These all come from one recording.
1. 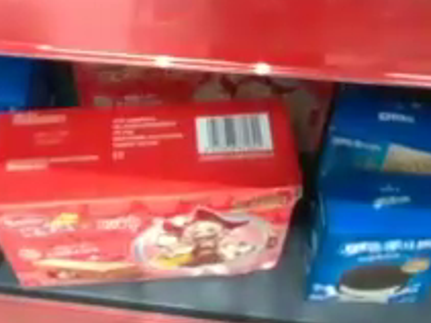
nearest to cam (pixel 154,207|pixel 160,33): pixel 160,33
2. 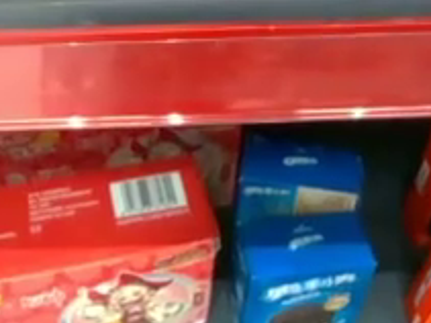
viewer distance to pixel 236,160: 57 cm
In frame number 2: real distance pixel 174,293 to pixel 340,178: 16 cm
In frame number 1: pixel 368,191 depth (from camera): 52 cm
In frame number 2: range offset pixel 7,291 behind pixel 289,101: 22 cm
